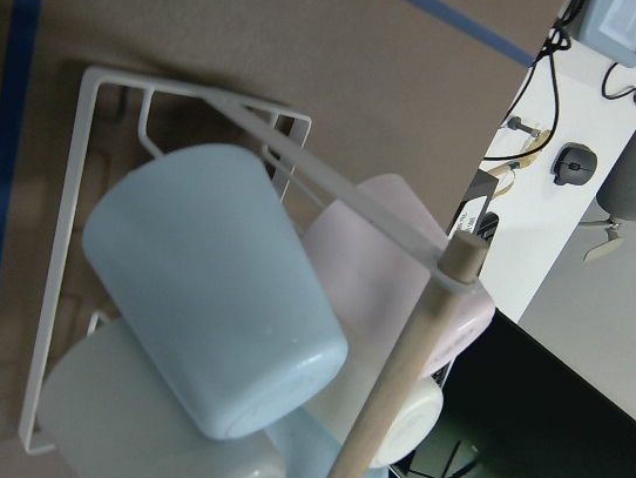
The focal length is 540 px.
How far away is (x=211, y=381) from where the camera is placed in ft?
0.537

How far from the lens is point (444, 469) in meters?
0.726

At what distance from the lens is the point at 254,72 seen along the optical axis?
0.301 metres

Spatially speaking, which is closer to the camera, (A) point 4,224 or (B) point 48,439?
(A) point 4,224

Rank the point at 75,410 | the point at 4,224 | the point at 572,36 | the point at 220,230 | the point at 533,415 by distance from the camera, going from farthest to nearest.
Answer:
the point at 572,36, the point at 533,415, the point at 4,224, the point at 75,410, the point at 220,230

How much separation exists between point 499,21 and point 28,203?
0.351 meters

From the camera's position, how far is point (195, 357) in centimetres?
16.6

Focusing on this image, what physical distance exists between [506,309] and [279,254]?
102.3 cm

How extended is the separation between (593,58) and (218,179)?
2.501 ft

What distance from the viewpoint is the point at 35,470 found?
35.4 centimetres

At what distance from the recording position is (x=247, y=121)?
0.849ft

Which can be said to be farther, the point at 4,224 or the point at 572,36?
the point at 572,36

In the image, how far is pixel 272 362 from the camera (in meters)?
0.163

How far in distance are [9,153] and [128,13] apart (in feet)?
0.268

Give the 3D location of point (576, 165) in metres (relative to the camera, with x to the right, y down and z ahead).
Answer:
(0.419, -0.120, 0.880)

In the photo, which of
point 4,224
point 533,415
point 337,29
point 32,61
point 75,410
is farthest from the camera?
point 533,415

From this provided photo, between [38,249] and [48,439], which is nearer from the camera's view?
[38,249]

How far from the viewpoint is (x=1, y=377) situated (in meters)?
0.301

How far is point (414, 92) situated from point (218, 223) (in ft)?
0.857

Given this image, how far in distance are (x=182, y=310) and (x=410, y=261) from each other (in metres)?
0.114

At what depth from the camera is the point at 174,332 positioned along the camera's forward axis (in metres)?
0.169

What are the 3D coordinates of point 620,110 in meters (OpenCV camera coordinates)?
(0.524, -0.222, 0.942)

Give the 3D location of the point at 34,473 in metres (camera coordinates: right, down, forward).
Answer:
(-0.187, 0.155, 0.354)
